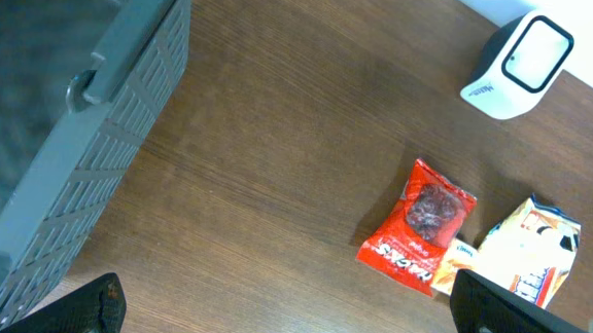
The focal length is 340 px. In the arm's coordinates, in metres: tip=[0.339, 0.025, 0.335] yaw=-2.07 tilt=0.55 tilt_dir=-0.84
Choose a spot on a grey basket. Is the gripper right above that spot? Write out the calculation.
Grey basket: pixel (146, 34)
Spot straight below the gripper: (235, 213)
Error right in the image ≈ -0.056 m
Error up in the image ≈ 0.103 m
Image right, in the arm's axes = (cos(yaw), sin(yaw)) = (cos(-2.07), sin(-2.07)) = (-0.479, -0.878)
Image up, in the arm's axes = (-sin(yaw), cos(yaw)) = (0.878, -0.479)
Move = error right · image right + error up · image up = -0.056 · (-0.479, -0.878) + 0.103 · (0.878, -0.479) = (0.117, 0.000) m
New position = tip + move = (0.339, 0.025) + (0.117, 0.000) = (0.456, 0.025) m
Length of the move = √(0.117² + 0.000²) = 0.117 m
Lined up (within 0.02 m)? 0.117 ≥ 0.02, so no
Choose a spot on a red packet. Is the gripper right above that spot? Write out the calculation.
Red packet: pixel (405, 249)
Spot straight below the gripper: (235, 213)
Error right in the image ≈ 0.223 m
Error up in the image ≈ -0.045 m
Image right, in the arm's axes = (cos(yaw), sin(yaw)) = (cos(-2.07), sin(-2.07)) = (-0.479, -0.878)
Image up, in the arm's axes = (-sin(yaw), cos(yaw)) = (0.878, -0.479)
Move = error right · image right + error up · image up = 0.223 · (-0.479, -0.878) + (-0.045) · (0.878, -0.479) = (-0.146, -0.174) m
New position = tip + move = (0.339, 0.025) + (-0.146, -0.174) = (0.193, -0.149) m
Length of the move = √((-0.146)² + (-0.174)²) = 0.227 m
Lined up (within 0.02 m)? 0.227 ≥ 0.02, so no
